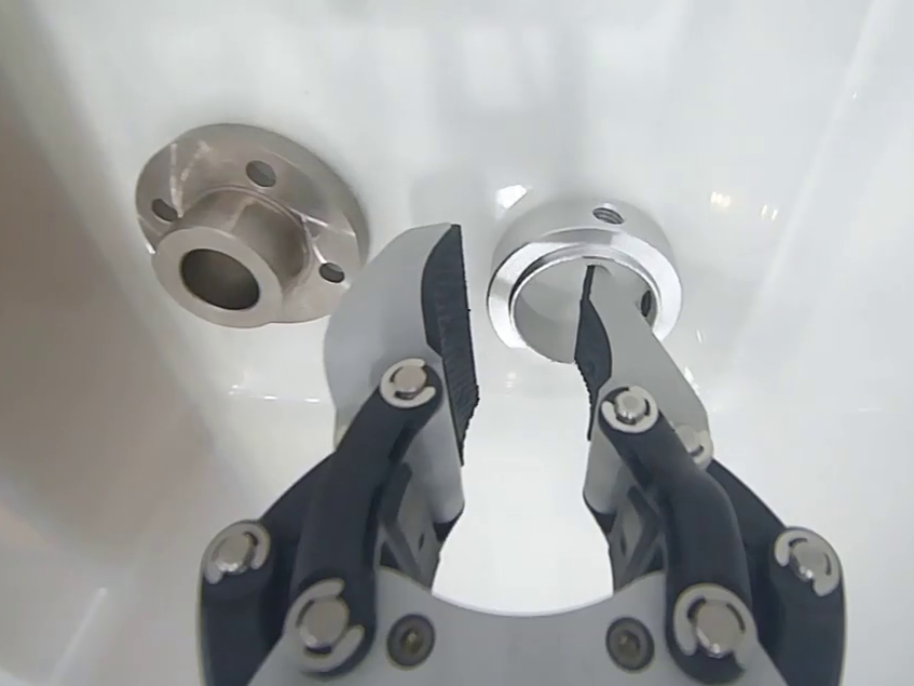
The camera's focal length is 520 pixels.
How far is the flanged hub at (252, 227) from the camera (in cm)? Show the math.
Actual size ~ 4.6 cm
Edges: (239, 125), (265, 324)
Size in the image = sqrt((265 - 239)**2 + (324 - 125)**2) = 201 px
Depth = focal length * actual size / size in the image = 520 * 4.6 / 201 = 11.9 cm
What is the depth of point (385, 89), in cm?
11.0
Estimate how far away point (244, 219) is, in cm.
11.2
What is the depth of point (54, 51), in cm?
10.5
